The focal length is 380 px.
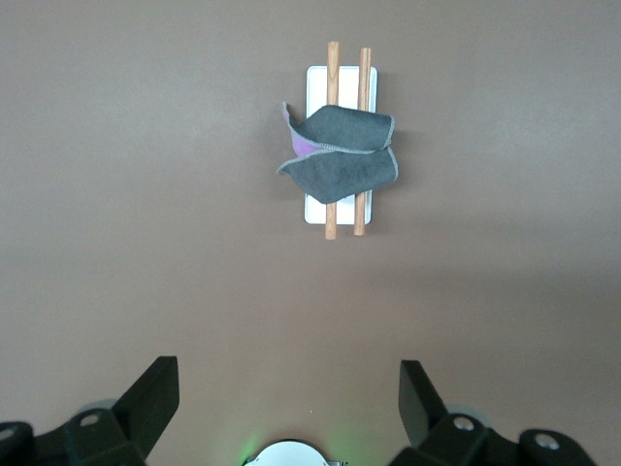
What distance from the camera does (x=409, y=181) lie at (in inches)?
23.73

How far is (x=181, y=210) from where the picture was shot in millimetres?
622

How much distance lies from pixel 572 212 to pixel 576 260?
8.2 centimetres

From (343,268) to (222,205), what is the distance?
0.739 feet

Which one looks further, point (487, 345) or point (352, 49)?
point (487, 345)

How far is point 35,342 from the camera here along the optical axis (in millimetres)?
674

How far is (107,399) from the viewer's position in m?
0.69

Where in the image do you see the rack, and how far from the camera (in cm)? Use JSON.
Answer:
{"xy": [315, 91], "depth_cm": 57.4}

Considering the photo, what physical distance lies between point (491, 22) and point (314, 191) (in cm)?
37.4

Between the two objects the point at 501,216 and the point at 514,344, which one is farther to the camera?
the point at 514,344

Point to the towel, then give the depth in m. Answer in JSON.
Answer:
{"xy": [342, 156], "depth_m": 0.471}

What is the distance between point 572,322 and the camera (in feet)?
2.08

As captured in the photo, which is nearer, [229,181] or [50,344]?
[229,181]

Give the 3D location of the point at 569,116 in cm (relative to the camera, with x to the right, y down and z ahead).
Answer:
(39.5, -18.7, 57.6)

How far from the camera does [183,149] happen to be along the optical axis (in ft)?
1.98

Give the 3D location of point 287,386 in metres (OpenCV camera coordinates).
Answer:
(-0.047, 0.270, 0.678)

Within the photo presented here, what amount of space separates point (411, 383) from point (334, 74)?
16.12 inches

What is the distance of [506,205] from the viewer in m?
0.60

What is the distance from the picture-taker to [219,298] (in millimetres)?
650
